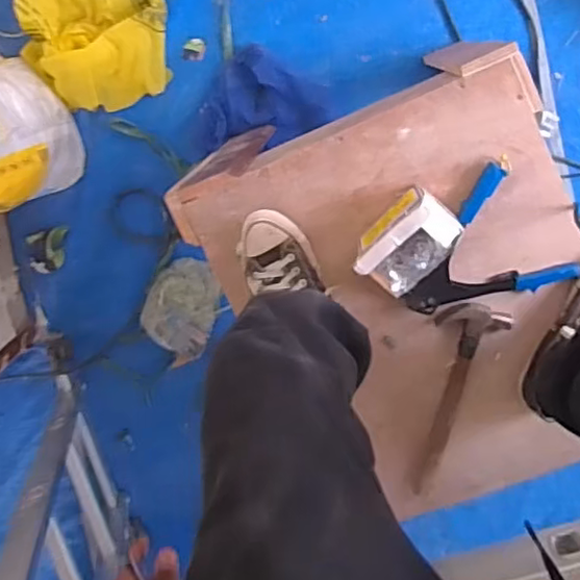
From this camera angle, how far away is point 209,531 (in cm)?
52.1

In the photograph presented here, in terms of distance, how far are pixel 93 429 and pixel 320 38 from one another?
1.110 m

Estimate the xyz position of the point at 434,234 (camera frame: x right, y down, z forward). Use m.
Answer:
(0.188, -0.078, 0.873)

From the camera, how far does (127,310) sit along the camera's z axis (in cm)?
178.1

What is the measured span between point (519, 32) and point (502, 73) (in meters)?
0.592

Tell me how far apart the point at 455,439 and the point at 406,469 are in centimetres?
8.6

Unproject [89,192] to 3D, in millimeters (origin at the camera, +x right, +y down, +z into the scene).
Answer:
(-496, -249, 1614)

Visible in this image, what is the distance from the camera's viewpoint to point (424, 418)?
42.12 inches

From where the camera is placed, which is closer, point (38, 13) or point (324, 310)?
point (324, 310)

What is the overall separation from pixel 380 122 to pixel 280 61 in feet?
1.889

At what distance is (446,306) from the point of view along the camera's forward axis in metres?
1.000

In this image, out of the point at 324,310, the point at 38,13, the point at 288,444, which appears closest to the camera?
the point at 288,444

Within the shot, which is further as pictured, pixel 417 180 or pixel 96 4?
pixel 96 4

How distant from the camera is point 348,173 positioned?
962 mm

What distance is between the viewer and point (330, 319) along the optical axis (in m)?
0.881

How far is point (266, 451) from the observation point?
0.524 meters

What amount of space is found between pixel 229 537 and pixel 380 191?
22.92 inches

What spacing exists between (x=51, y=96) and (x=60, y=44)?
119 millimetres

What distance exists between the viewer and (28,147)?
1.297 metres

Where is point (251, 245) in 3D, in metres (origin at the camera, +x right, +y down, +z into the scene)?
(-0.058, -0.073, 0.994)

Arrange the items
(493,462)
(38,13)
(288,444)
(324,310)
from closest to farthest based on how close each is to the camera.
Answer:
(288,444)
(324,310)
(493,462)
(38,13)

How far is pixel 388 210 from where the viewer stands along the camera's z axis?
3.176 ft
